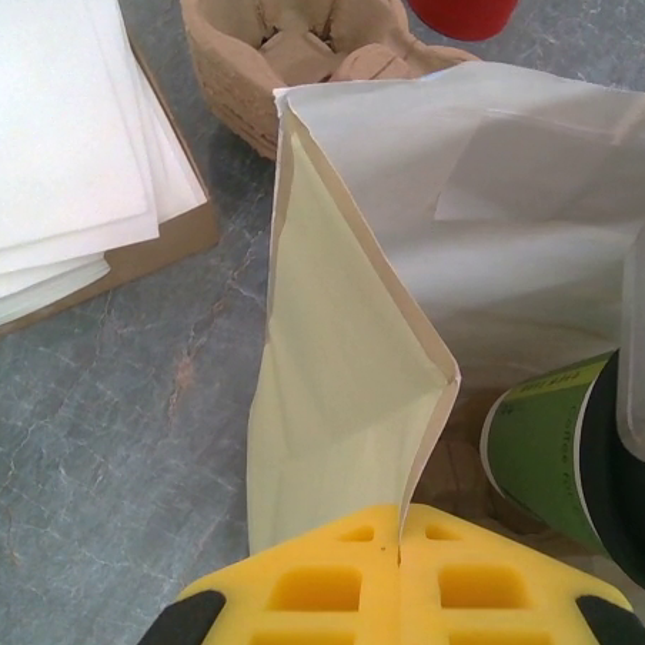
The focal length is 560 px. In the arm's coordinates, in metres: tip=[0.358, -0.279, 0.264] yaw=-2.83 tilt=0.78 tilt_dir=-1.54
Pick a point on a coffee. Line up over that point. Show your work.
Coffee: pixel (548, 451)
Spot straight below the gripper: (291, 504)
Offset right in the picture ≈ 0.073 m
Offset up in the picture ≈ 0.018 m
Picture right, in the arm's axes = (cos(yaw), sin(yaw)) = (cos(-2.83), sin(-2.83)) = (-0.952, -0.307)
Picture up, in the arm's axes = (-sin(yaw), cos(yaw)) = (0.307, -0.952)
Move = offset right × picture right + offset up × picture up = 0.073 × (-0.952, -0.307) + 0.018 × (0.307, -0.952) = (-0.064, -0.040) m
New position = tip + move = (0.358, -0.279) + (-0.064, -0.040) = (0.294, -0.319) m
Length of the move = √((-0.064)² + (-0.040)²) = 0.075 m
Lined up to begin with (within 0.02 m)? 0.075 ≥ 0.02, so no
